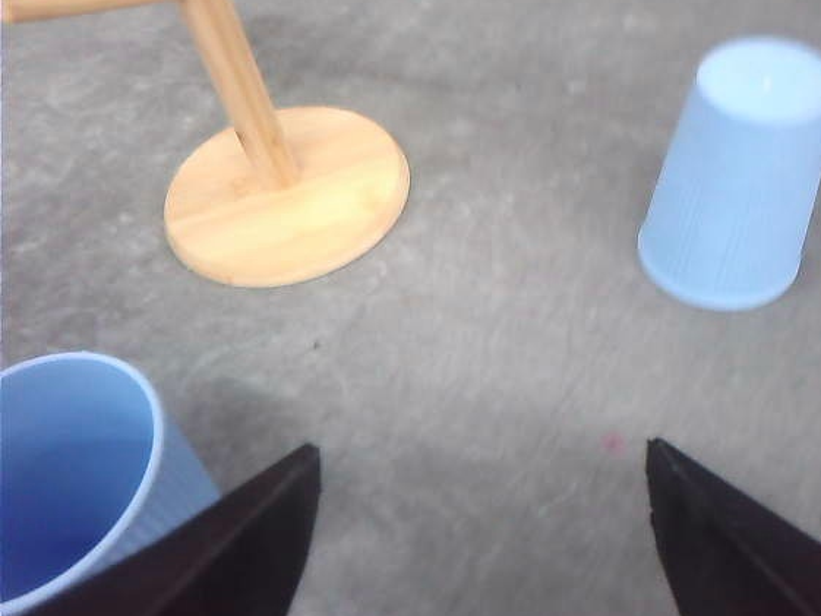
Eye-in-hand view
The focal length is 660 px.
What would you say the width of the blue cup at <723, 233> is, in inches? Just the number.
2.6
